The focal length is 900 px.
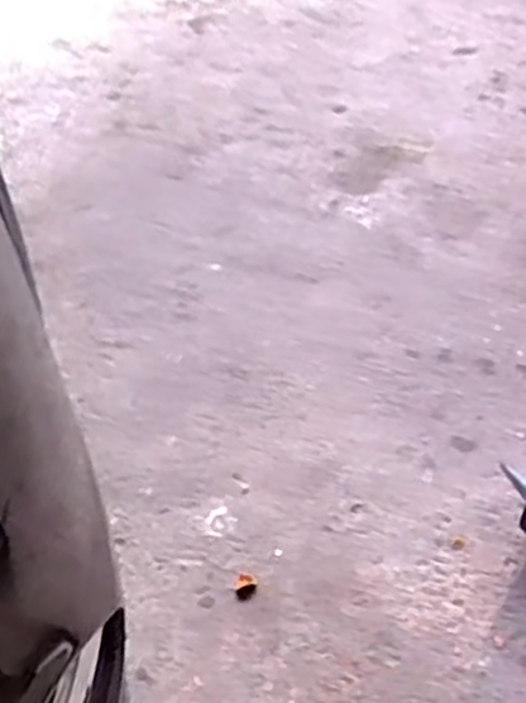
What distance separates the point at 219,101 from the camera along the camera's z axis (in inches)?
69.55

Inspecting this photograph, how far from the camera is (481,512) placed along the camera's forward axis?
1.040 m

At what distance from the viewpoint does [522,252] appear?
1363 millimetres

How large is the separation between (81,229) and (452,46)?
789mm

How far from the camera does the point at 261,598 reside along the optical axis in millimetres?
994

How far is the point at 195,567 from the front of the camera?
1.037m

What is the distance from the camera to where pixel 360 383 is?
121.9 centimetres

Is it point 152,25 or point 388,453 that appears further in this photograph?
point 152,25

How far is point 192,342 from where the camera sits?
1330mm

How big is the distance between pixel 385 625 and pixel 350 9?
136.1 cm

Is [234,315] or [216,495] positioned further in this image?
[234,315]

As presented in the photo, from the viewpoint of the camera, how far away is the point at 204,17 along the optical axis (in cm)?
196.9

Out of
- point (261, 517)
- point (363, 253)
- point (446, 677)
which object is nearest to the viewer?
point (446, 677)

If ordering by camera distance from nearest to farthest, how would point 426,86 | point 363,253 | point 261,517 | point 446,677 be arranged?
point 446,677, point 261,517, point 363,253, point 426,86

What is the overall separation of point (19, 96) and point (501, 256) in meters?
0.954

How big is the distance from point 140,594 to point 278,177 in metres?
0.805

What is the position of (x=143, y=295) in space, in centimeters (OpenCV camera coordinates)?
(-17.7, -7.9, 140.5)

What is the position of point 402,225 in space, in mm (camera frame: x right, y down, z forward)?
(223, -196, 1452)

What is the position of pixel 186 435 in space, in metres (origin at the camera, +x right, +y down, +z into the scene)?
(-0.100, 0.112, 1.190)

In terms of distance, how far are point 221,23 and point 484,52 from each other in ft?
1.752

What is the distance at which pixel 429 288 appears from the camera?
52.27 inches

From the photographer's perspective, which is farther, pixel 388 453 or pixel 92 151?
pixel 92 151

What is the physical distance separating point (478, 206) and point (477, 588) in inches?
27.87
